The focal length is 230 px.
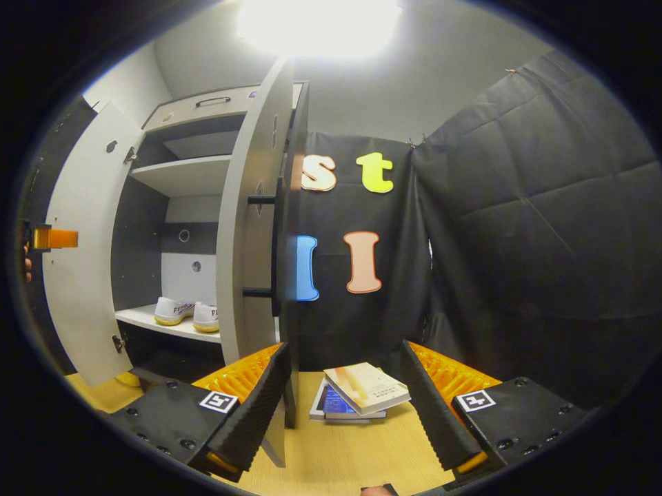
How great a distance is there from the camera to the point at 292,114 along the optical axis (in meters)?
0.453

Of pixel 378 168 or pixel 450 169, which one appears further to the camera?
pixel 378 168

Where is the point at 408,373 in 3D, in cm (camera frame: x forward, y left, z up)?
(11.4, -4.8, -9.2)

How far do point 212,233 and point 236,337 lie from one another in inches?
24.68

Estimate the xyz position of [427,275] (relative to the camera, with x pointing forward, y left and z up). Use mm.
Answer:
(1008, -476, -152)

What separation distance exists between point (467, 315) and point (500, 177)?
0.619m

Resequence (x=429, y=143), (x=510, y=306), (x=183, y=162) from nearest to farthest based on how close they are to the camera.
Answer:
(x=183, y=162), (x=510, y=306), (x=429, y=143)

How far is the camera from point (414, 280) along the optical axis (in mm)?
1027

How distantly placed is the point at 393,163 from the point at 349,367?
1.174 m

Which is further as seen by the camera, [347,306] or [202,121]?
[347,306]

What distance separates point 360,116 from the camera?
115.6cm

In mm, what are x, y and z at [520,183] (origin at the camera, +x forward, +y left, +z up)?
(471, -582, 235)

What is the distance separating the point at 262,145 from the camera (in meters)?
0.230

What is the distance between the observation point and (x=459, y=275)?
80.9 centimetres

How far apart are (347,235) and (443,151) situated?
26.16 inches

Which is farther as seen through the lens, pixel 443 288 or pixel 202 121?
pixel 443 288

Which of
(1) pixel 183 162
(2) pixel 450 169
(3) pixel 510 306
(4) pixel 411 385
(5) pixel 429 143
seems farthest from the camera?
(5) pixel 429 143

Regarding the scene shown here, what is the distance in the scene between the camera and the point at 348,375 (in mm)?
613

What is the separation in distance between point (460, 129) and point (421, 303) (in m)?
0.955

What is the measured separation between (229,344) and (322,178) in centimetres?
102.9

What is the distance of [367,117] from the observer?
1.160 meters

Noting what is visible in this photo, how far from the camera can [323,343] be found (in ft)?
3.124

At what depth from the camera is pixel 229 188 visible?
17.2 centimetres
